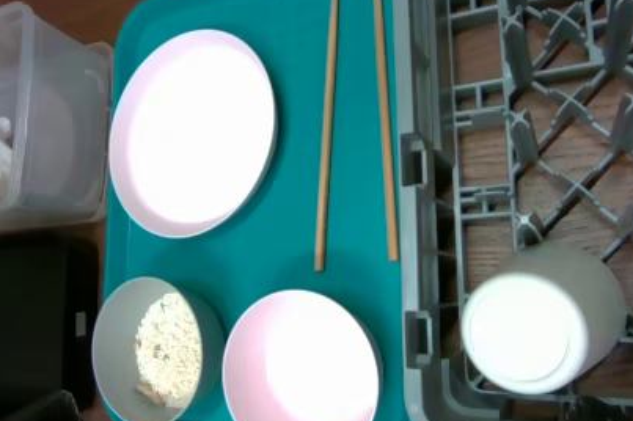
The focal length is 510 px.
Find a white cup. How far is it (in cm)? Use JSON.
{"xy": [545, 314], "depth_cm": 22.3}
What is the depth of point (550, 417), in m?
0.312
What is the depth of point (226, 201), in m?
0.438
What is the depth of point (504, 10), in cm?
33.6
